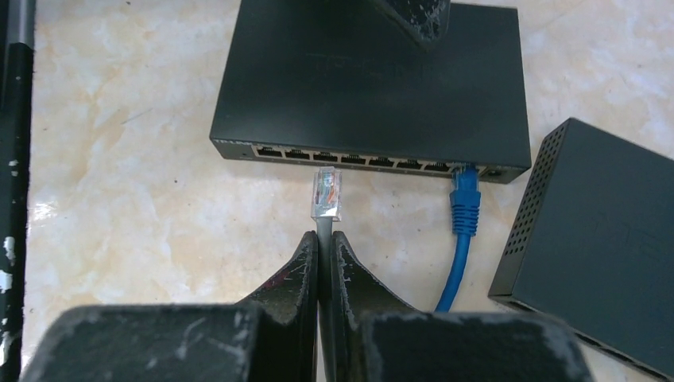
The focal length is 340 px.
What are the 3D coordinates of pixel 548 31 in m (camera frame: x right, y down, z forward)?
(0.138, -0.106, 0.222)

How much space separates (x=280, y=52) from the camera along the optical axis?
0.603 feet

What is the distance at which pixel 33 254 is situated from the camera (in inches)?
6.83

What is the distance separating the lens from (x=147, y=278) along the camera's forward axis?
0.560 ft

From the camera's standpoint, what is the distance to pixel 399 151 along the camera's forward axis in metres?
0.17

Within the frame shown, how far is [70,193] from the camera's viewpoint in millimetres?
184

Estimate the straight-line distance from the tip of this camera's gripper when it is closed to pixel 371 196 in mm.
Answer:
47

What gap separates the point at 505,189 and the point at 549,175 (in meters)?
0.03

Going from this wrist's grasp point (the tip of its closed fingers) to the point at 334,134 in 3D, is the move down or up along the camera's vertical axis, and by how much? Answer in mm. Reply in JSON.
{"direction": "up", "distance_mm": 49}

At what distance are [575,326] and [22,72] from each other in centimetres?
32.4

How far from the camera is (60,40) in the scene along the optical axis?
0.21 metres

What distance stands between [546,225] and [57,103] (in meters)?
0.27

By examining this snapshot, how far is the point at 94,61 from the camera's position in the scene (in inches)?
8.26

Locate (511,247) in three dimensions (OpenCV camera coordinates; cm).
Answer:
(8.7, 2.7, 17.0)

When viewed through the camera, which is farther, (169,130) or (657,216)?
(169,130)

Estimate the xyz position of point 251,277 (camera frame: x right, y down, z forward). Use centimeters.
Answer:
(-4.3, 4.2, 17.2)

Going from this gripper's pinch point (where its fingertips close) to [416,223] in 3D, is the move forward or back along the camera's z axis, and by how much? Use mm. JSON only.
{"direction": "forward", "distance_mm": 33}

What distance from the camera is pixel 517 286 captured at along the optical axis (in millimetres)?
148

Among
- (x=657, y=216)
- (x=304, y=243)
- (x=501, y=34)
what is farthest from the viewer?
(x=501, y=34)

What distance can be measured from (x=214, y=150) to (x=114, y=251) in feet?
0.24

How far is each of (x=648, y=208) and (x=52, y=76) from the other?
333mm

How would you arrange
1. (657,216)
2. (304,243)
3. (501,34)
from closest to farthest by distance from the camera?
(304,243)
(657,216)
(501,34)

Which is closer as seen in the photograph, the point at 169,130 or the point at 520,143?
the point at 520,143

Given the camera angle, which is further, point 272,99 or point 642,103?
point 642,103

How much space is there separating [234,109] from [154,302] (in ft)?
0.34

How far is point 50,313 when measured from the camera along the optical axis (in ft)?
0.54

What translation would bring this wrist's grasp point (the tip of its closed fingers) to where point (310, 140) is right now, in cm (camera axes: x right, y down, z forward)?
(-0.9, -4.6, 1.9)
